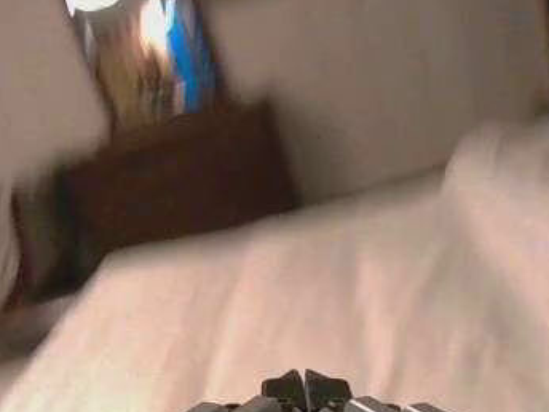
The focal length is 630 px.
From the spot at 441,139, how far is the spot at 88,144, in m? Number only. 1.924
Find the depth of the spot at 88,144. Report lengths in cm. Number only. 346.7
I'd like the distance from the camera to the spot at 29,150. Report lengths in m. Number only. 3.473
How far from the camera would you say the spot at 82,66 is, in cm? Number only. 336.7
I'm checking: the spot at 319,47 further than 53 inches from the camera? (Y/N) Y
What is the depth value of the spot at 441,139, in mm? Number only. 3423
